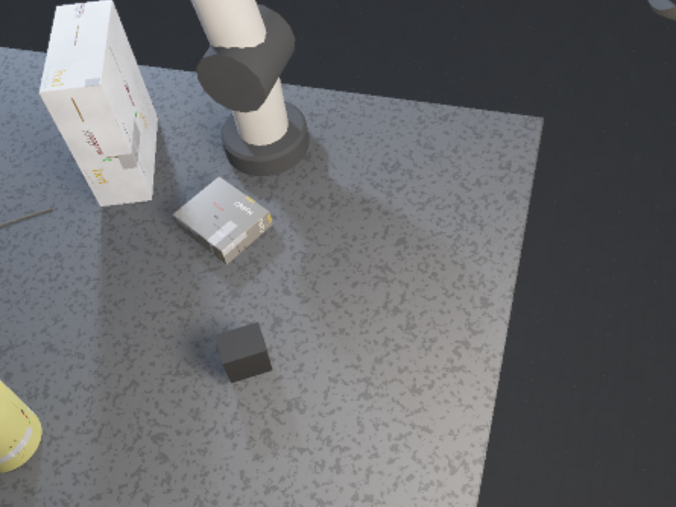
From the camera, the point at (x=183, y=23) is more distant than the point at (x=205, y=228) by 1642 millimetres.
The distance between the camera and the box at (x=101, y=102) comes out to 801 millimetres.
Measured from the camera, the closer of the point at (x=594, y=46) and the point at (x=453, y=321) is the point at (x=453, y=321).
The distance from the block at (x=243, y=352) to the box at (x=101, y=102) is 303 millimetres.
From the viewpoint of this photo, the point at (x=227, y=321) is 824 millimetres away.
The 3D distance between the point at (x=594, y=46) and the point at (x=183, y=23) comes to 1303 millimetres.
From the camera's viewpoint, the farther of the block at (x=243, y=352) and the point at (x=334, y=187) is the point at (x=334, y=187).
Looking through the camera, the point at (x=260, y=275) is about 855 millimetres away.
